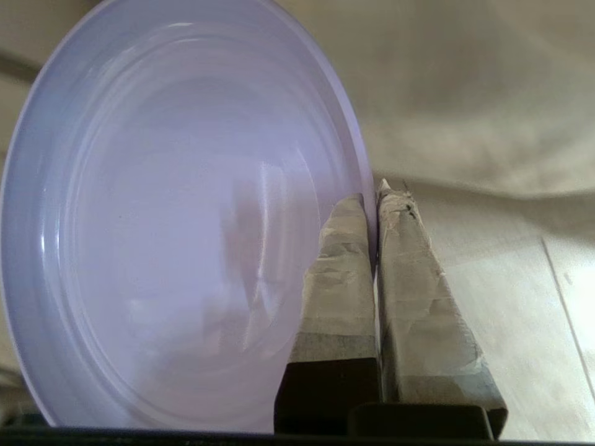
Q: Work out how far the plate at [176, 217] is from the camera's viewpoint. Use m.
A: 0.191 m
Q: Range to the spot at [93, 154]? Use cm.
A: 20.6 cm
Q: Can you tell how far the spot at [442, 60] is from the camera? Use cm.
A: 21.5 cm
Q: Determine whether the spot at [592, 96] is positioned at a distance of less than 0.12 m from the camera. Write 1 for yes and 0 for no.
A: 0
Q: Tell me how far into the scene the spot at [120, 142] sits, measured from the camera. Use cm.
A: 20.0 cm
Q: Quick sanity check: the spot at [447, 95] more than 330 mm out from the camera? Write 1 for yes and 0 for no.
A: 0
